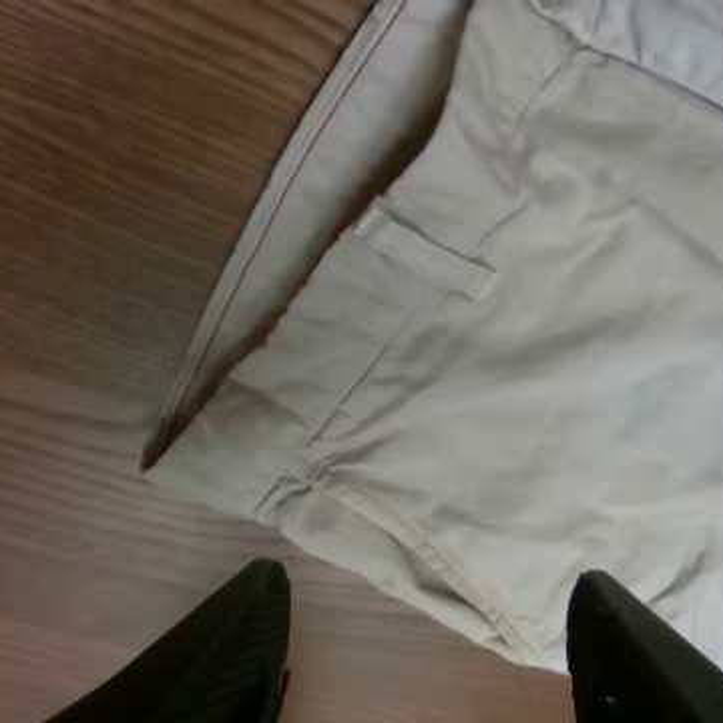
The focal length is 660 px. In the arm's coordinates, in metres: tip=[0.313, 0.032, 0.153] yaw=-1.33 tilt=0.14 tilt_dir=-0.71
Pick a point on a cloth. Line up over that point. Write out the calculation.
Cloth: at (653, 358)
Where the gripper would land: (382, 295)
Gap right in the picture ≈ 0.110 m
Gap up in the picture ≈ -0.029 m
Picture right, in the arm's axes = (cos(yaw), sin(yaw)) = (cos(-1.33), sin(-1.33)) = (0.238, -0.971)
Picture up, in the arm's axes = (-sin(yaw), cos(yaw)) = (0.971, 0.238)
Move = gap right × picture right + gap up × picture up = 0.110 × (0.238, -0.971) + (-0.029) × (0.971, 0.238) = (-0.002, -0.114) m
Target = tip + move = (0.313, 0.032) + (-0.002, -0.114) = (0.311, -0.082) m
Distance to move = √((-0.002)² + (-0.114)²) = 0.114 m
Already lined up (within 0.02 m)? 0.114 ≥ 0.02, so no
